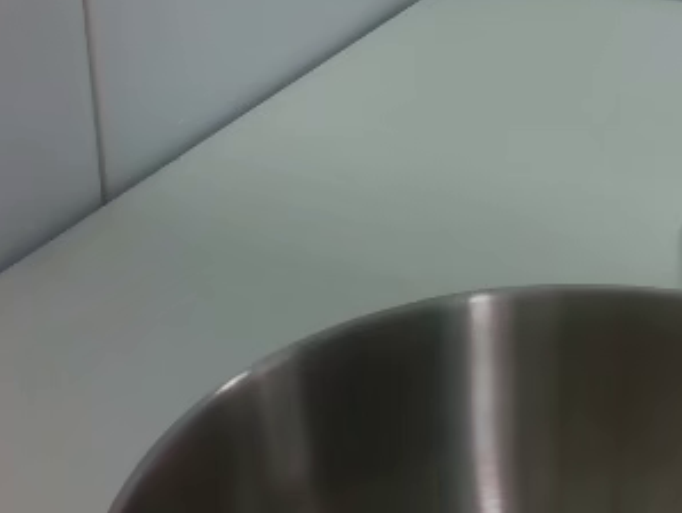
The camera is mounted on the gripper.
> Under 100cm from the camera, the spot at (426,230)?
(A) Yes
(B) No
(A) Yes
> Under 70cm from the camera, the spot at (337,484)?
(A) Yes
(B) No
(A) Yes
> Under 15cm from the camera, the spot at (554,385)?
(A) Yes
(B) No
(B) No
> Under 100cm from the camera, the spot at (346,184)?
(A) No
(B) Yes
(B) Yes
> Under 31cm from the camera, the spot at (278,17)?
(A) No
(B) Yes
(A) No
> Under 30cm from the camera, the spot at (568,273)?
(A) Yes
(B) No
(B) No
